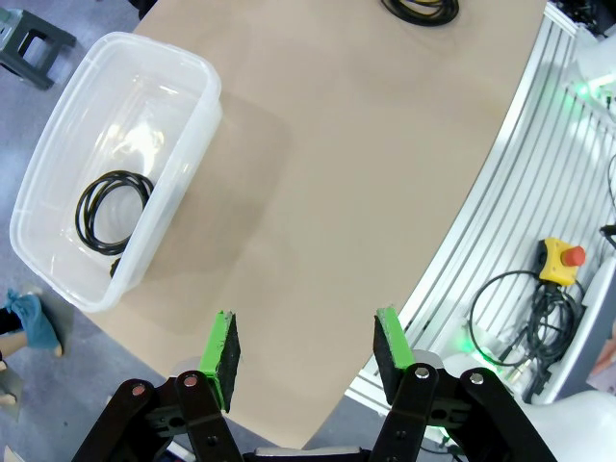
> how far is point (x=161, y=296) from point (x=280, y=238) in real life
Answer in mm. Reply in plain English.
That's roughly 194 millimetres.
> How do point (x=74, y=76) and point (x=278, y=418) compare, which is closer to the camera? Reply in plain English.
Point (x=74, y=76), it seems.
> Is point (x=267, y=412) less than 900 millimetres away from where the picture was taken? Reply YES or NO.
YES.
> Is the gap between the camera and point (x=269, y=417) smaller than 200 millimetres? Reply YES or NO.
NO.
> Depth of point (x=589, y=78) from the viewer? Answer in mm. Reply in plain English.
564 millimetres from the camera.
> What's the distance to point (x=161, y=296) from the camera position? Answer in mm. Reply in plain English.
Its depth is about 470 millimetres.
> How far is point (x=589, y=78) from point (x=74, y=76)? Answer in mm. Reply in plain English.
approx 1013 millimetres
